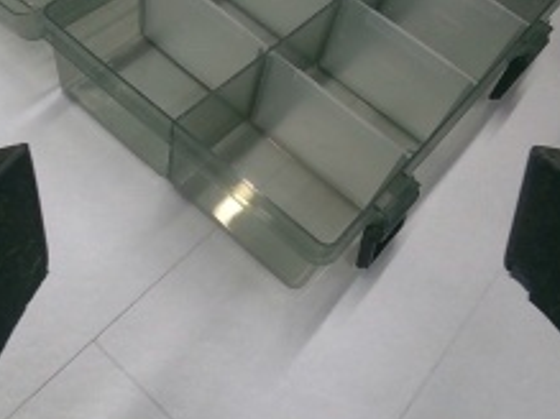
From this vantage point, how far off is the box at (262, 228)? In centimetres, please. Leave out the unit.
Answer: 18.6
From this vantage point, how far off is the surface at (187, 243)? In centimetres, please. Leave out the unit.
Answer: 20.2
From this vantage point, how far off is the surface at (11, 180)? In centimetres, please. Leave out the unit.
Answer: 8.5
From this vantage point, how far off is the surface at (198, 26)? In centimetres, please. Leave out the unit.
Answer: 21.7
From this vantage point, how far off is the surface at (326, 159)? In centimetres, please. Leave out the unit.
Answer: 21.7
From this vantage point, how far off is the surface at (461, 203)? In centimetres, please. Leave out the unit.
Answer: 24.0
